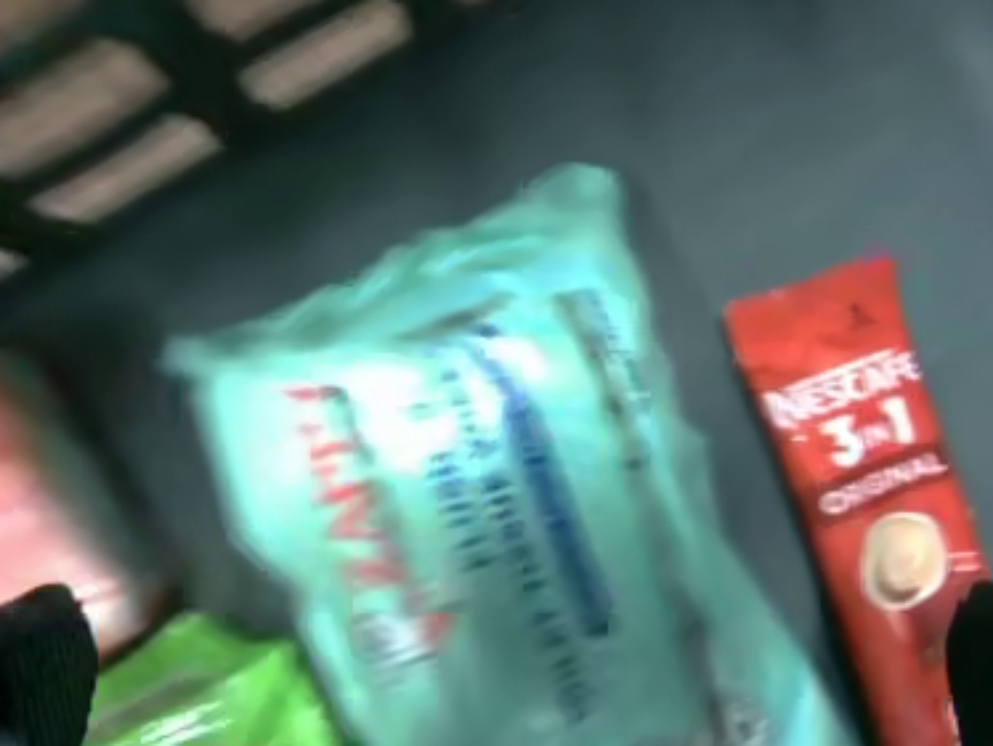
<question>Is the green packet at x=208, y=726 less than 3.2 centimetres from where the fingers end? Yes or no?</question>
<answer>no</answer>
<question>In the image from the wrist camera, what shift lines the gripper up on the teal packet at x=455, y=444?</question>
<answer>left 1.0 centimetres, up 0.0 centimetres</answer>
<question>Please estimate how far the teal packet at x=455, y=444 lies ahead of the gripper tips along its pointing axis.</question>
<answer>3.7 centimetres</answer>
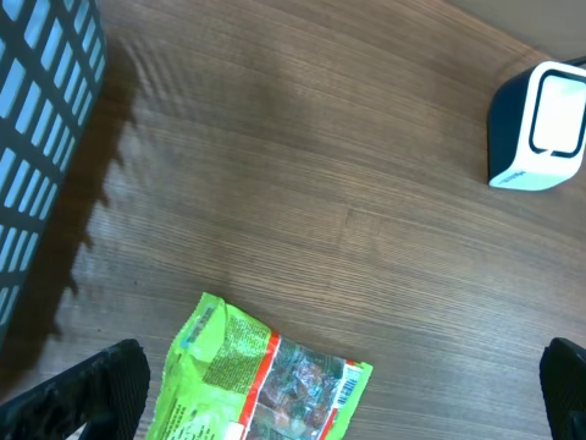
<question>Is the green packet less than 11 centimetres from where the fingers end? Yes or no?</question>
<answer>no</answer>
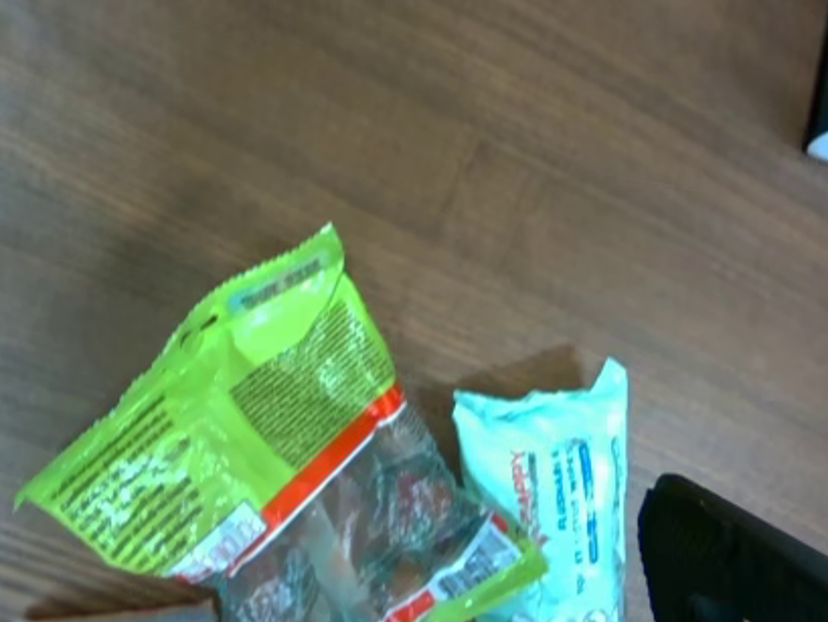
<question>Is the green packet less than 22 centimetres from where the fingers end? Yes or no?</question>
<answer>yes</answer>
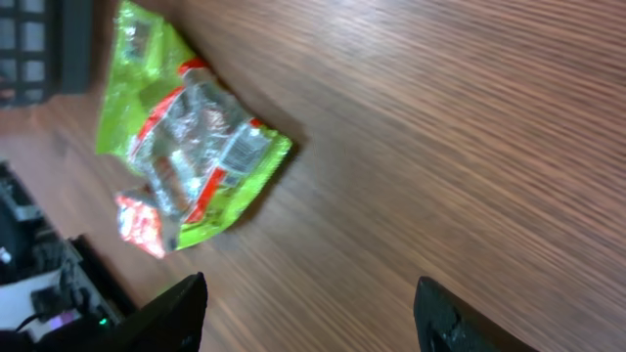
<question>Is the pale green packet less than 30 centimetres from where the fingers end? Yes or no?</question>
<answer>yes</answer>
